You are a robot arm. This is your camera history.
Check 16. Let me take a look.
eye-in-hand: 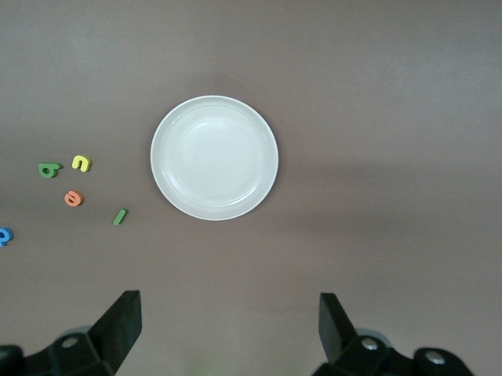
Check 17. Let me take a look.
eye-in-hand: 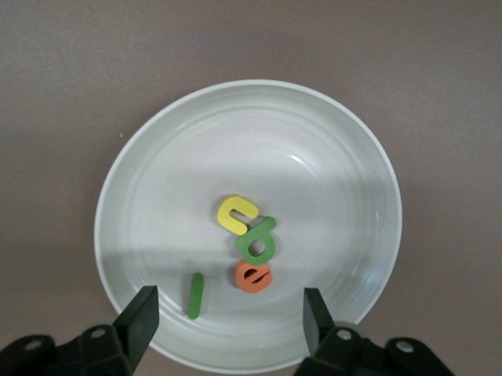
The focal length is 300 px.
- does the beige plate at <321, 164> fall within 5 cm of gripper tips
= No
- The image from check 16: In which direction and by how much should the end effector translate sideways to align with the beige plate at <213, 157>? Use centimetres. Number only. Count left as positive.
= 5.0
